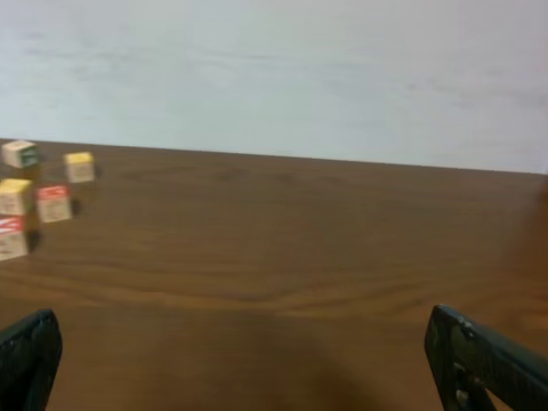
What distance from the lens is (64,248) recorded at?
358 millimetres

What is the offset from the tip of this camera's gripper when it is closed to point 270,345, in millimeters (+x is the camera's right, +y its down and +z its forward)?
(7, 77, 203)

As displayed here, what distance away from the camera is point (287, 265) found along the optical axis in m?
0.385

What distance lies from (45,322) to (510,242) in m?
0.526

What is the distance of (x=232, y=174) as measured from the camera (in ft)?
1.792

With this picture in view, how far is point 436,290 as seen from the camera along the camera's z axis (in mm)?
385

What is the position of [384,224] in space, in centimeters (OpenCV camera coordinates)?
(13.6, 2.3, 48.0)

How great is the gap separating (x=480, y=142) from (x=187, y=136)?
0.480 metres

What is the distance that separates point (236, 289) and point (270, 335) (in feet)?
0.190

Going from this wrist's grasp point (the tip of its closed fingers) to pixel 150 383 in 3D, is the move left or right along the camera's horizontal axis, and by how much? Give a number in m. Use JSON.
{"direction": "left", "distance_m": 0.077}

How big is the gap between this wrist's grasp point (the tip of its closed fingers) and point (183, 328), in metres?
0.224

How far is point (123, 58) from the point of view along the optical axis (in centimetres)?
51.6

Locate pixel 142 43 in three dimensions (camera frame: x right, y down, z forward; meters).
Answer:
(-0.188, -0.230, 0.508)

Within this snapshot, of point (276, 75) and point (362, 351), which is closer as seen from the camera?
point (362, 351)

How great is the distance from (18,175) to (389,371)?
49.5 cm

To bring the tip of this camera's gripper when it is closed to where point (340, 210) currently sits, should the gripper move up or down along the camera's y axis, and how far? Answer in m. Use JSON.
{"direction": "up", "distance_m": 0.028}

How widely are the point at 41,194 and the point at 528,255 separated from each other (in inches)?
22.02

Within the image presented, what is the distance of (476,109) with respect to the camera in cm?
61.5

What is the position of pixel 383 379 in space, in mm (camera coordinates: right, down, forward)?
(81, 130, 287)

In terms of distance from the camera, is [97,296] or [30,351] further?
[97,296]

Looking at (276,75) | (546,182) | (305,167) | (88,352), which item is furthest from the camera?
(546,182)

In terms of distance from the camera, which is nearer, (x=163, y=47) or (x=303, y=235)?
(x=303, y=235)

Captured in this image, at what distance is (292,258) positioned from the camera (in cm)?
39.6

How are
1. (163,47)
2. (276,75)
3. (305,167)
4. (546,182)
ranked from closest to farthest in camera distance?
(163,47) → (276,75) → (305,167) → (546,182)

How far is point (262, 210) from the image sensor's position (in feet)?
1.539

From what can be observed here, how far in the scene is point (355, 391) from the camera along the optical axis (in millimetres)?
274

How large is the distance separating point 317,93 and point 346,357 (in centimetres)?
40.0
